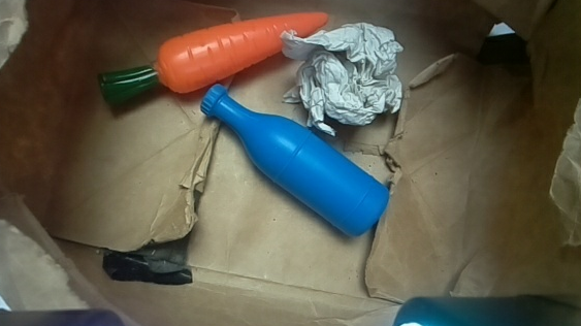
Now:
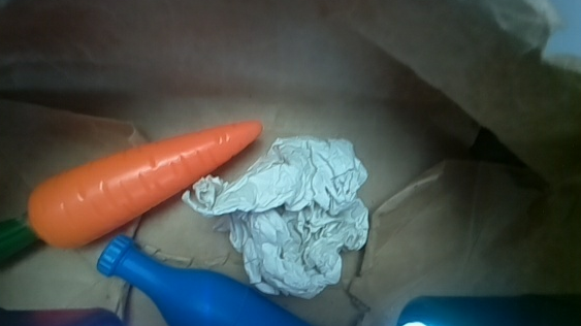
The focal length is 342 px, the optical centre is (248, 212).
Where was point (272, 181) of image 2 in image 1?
[340, 35]
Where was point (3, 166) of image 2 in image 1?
[129, 41]
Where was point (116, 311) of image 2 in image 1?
[204, 151]
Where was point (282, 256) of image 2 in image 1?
[341, 94]
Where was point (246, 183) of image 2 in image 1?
[322, 34]
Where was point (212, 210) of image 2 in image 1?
[301, 42]
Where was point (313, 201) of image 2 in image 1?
[365, 59]
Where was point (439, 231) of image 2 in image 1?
[454, 114]
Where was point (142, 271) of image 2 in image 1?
[235, 110]
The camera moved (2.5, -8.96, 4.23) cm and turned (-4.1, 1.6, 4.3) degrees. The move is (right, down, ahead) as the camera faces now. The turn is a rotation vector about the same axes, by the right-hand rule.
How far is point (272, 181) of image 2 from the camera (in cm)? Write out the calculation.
Same point in image 1: (340, 35)
Lens distortion: small
Without the rotation = (340, 35) rotated by (4.1, -1.6, -4.3) degrees = (319, -2)
Disparity in y = -2 - 181 = -183 px
Pixels from centre = -2 - 212 = -214 px
Depth = (focal length * move down - pixels from centre * move ahead) / disparity = (342 * (-8.96) - (-214) * 4.23) / (-183) = (-3064.32 - (-905.22)) / (-183) = -2159.1 / (-183) = 11.8 cm
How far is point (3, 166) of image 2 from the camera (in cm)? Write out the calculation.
Same point in image 1: (129, 41)
Lens distortion: too large to triangulate
Depth ≈ 14.6 cm
